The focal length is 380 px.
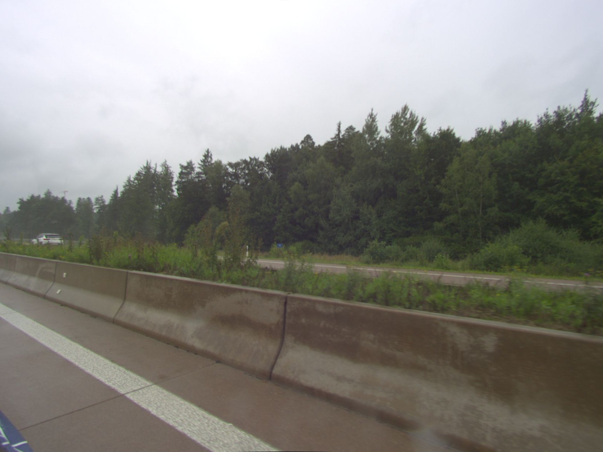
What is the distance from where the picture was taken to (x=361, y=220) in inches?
1849

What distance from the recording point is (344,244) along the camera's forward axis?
48949 mm

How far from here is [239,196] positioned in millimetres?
66761

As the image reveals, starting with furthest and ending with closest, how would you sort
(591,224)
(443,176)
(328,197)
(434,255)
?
(328,197), (443,176), (591,224), (434,255)

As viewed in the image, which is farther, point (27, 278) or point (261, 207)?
point (261, 207)

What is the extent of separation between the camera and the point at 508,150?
43064mm

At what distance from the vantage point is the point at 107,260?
7214mm

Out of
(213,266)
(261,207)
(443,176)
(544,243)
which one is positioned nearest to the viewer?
(213,266)

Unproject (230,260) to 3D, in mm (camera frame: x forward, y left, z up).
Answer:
(6615, 1257, -599)

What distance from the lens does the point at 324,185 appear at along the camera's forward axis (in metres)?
56.5

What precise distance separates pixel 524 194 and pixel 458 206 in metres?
6.09

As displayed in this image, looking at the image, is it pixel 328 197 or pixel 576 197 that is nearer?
pixel 576 197

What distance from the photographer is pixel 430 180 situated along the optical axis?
44321mm

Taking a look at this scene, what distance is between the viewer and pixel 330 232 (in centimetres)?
5449

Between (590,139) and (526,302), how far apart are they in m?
44.1

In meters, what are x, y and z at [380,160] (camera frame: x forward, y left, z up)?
(46.67, -9.72, 7.81)

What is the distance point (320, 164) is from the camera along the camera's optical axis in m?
57.9

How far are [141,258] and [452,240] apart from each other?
125 feet

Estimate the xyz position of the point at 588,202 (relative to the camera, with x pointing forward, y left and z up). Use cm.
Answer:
(3531, -2609, 212)

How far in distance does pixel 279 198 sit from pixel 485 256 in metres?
42.3

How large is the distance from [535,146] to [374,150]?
17614 millimetres

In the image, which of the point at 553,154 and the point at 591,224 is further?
the point at 553,154

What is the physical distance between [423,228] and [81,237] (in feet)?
138
